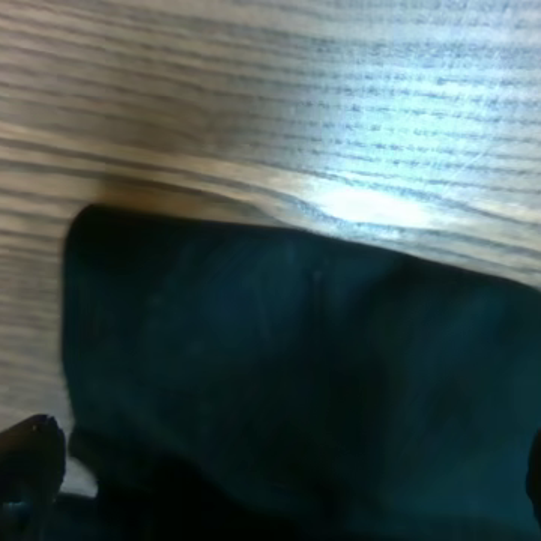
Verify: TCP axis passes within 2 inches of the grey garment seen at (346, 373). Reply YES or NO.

YES.

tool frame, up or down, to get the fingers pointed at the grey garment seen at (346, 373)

Down.

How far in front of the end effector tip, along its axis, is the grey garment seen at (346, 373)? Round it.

0.07 meters.

